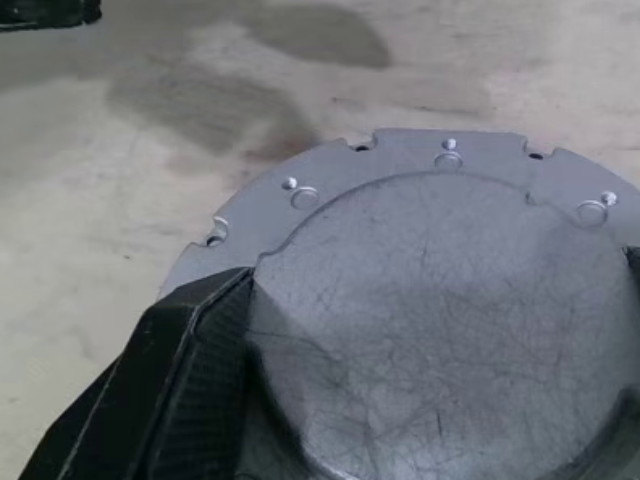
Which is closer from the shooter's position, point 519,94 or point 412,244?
point 412,244

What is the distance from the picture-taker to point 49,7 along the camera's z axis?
0.096 meters

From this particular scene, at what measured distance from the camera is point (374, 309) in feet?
0.323

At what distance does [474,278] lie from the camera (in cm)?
9.9

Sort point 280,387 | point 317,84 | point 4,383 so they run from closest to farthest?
1. point 280,387
2. point 4,383
3. point 317,84

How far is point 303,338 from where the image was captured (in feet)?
0.320

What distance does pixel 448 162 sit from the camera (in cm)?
11.5

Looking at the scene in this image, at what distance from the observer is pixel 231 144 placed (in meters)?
0.176

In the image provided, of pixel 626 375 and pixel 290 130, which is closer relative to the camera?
pixel 626 375

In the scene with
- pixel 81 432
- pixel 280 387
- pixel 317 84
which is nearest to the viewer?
pixel 81 432

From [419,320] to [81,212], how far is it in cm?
10.5

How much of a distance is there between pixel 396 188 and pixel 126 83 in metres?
0.119

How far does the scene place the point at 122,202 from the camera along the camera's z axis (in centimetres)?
16.7

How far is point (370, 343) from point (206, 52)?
0.138 metres

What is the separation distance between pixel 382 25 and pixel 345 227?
112mm

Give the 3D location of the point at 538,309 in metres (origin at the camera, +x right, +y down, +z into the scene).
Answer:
(0.033, 0.011, 0.094)

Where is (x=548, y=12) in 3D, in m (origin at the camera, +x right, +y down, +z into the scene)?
(0.070, -0.070, 0.188)

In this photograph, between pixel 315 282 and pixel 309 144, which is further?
pixel 309 144

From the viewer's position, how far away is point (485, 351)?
3.61 inches

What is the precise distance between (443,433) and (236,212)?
5.4cm

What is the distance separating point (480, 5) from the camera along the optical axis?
0.644ft

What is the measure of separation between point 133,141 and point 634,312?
139 millimetres

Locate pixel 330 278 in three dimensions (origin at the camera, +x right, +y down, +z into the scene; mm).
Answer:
(2, 6, 103)
